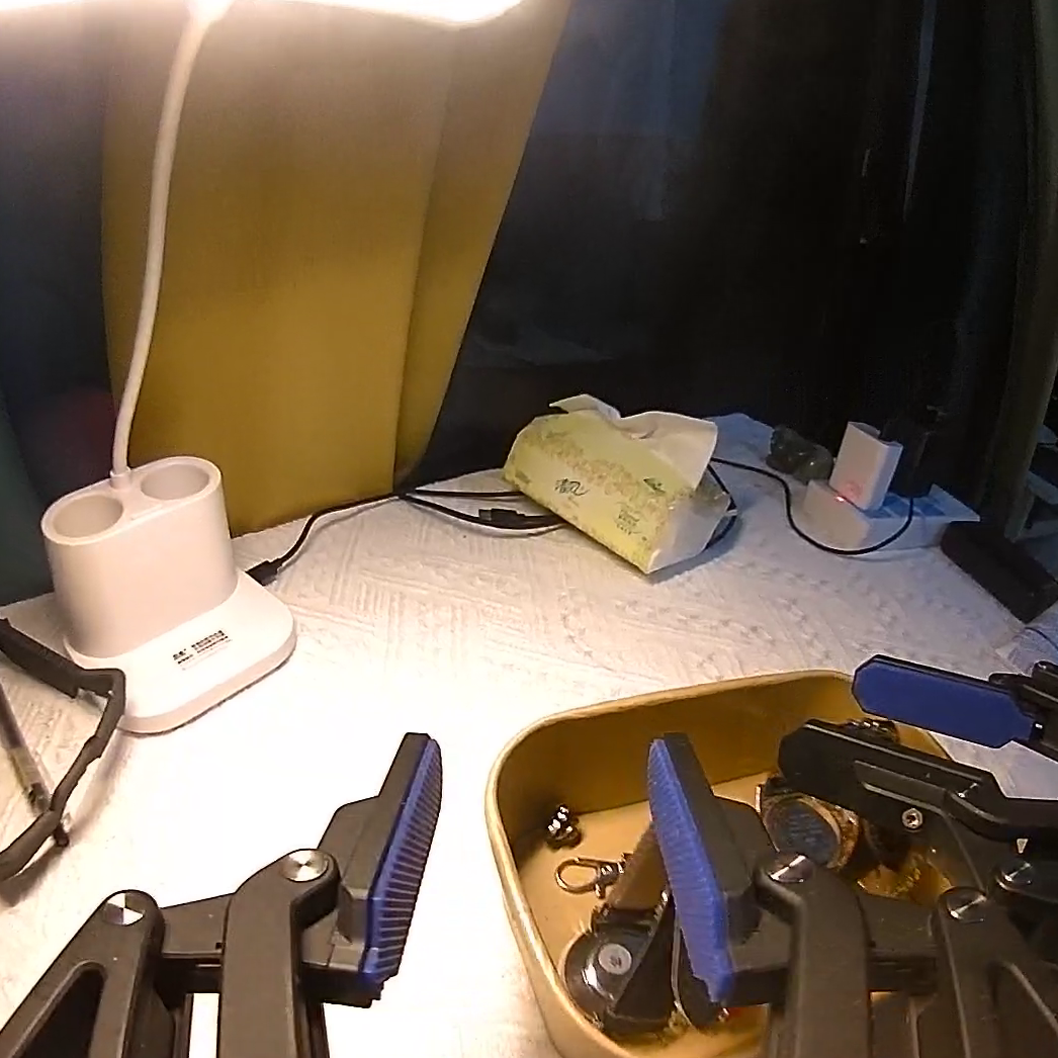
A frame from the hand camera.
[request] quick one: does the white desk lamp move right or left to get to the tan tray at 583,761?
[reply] right
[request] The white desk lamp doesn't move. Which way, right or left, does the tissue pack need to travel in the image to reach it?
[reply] left
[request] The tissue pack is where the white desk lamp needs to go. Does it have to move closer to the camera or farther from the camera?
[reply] farther
